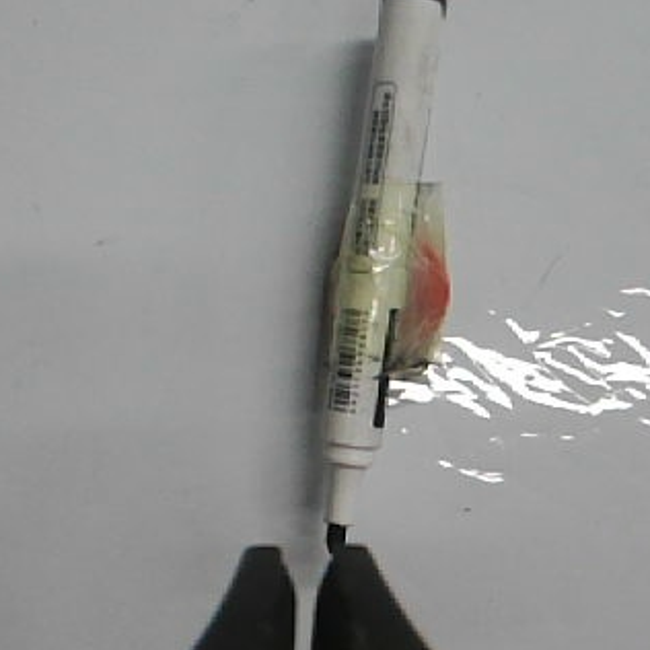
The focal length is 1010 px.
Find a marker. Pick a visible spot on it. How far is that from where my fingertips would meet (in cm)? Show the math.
Where the fingertips would meet: pixel (304, 619), depth: about 11.6 cm
Marker: pixel (369, 299), depth: about 23.1 cm
Forward = object depth - fingertip depth = 23.1 - 11.6 = 11.5 cm
Right of the fingertips: about 1.4 cm
Down from the fingertips: about -4.0 cm
Distance = sqrt(forward^2 + right^2 + down^2) = sqrt(11.5^2 + 1.4^2 + (-4.0)^2) = 12.3 cm
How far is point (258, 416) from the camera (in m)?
0.255
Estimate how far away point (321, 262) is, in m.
0.256
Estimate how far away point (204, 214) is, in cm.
25.5
